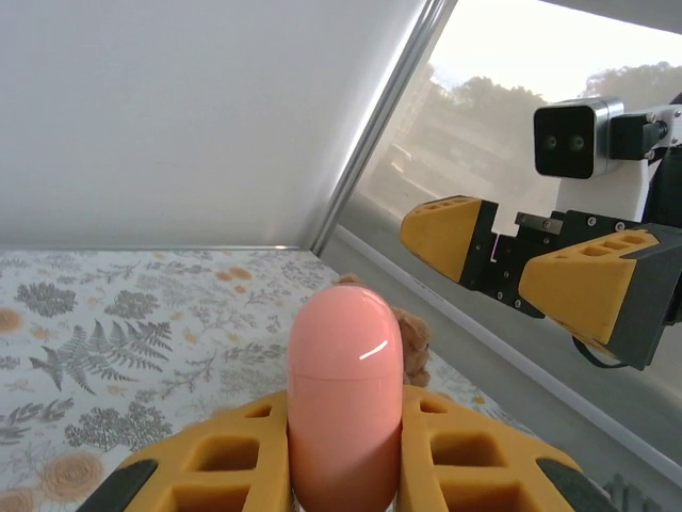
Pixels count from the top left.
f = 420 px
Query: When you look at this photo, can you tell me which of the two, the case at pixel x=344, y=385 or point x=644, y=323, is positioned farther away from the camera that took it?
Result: point x=644, y=323
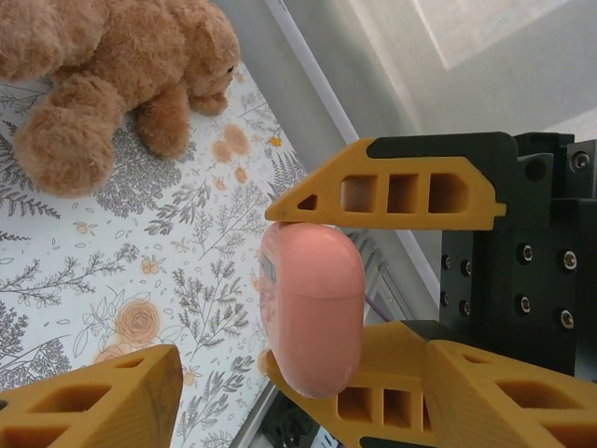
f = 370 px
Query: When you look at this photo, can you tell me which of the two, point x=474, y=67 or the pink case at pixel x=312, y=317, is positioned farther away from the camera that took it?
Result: point x=474, y=67
